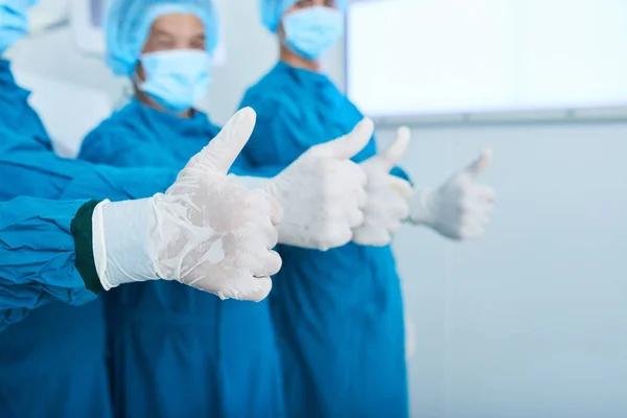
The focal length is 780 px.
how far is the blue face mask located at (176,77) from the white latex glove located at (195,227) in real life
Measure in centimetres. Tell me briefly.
The distance is about 46.3 cm.
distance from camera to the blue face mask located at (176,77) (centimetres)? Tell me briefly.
The depth is 123.7 cm.
